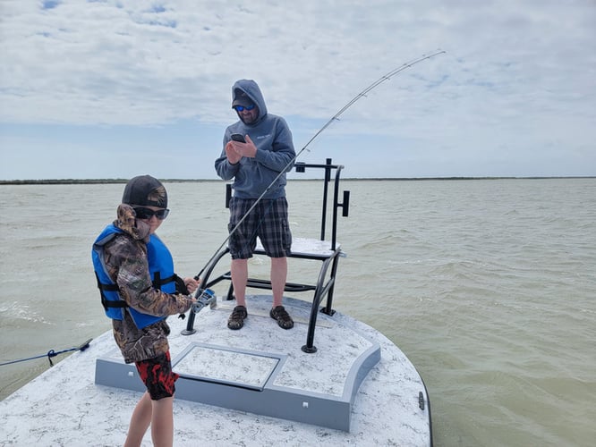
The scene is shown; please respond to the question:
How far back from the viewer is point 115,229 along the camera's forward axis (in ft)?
5.24

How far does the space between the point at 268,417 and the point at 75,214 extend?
18621 millimetres

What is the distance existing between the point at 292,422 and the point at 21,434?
1485 millimetres

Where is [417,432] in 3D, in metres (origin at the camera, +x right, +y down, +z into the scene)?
(0.69, 1.20, 2.19)

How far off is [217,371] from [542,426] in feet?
8.54

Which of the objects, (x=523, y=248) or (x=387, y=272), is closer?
(x=387, y=272)

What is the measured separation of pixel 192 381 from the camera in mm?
2342

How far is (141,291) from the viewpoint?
5.14ft

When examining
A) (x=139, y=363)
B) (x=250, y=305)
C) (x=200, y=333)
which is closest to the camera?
(x=139, y=363)

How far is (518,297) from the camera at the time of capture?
19.7 ft

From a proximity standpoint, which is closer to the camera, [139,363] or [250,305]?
[139,363]

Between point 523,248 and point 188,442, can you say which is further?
point 523,248

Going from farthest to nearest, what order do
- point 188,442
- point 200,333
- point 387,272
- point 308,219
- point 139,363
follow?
1. point 308,219
2. point 387,272
3. point 200,333
4. point 188,442
5. point 139,363

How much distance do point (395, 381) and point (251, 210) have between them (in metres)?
1.61

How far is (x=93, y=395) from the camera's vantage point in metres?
2.43

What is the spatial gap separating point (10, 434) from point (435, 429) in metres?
2.81

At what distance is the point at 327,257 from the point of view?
10.7 feet

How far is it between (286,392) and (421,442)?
31.3 inches

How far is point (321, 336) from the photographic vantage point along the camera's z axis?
2.96 m

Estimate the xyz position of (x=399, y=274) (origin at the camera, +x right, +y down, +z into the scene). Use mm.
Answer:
(2020, 1006, 7566)

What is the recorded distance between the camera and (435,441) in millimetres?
2797

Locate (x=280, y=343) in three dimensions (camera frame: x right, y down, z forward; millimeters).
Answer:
(-130, 897, 2834)

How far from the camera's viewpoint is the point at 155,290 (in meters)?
1.62
